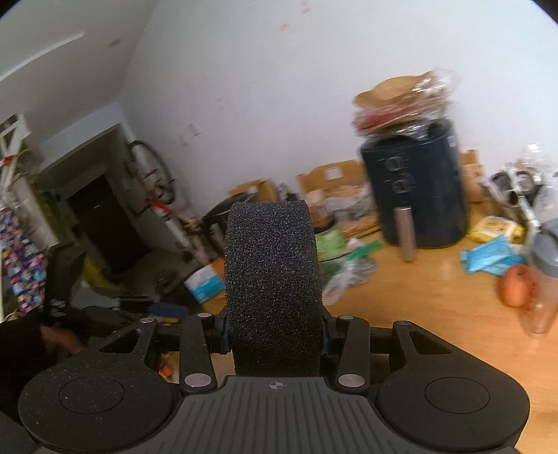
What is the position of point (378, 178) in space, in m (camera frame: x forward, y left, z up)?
(0.552, -0.234, 0.145)

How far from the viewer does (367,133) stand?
481 mm

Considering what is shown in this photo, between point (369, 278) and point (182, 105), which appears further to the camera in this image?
point (182, 105)

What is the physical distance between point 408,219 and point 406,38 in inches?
23.19

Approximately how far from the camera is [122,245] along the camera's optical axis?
4085mm

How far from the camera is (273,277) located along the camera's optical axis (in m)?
0.105

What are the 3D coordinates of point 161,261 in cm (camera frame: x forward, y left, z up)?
(354.8, 165.0, -28.1)

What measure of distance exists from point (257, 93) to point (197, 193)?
113.0cm

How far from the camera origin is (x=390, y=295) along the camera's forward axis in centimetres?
51.6

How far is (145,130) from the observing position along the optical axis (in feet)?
6.685

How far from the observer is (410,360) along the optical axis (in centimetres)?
6.7

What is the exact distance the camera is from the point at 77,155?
2.607 metres

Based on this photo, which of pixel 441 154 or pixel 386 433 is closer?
pixel 386 433

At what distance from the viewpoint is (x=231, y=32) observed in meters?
0.910

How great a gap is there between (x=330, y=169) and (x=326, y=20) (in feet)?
2.040

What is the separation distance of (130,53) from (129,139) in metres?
1.048

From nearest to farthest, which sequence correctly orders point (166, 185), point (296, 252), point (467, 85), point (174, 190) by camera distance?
point (296, 252) < point (467, 85) < point (174, 190) < point (166, 185)

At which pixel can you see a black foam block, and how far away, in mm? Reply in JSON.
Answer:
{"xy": [274, 279], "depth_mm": 105}
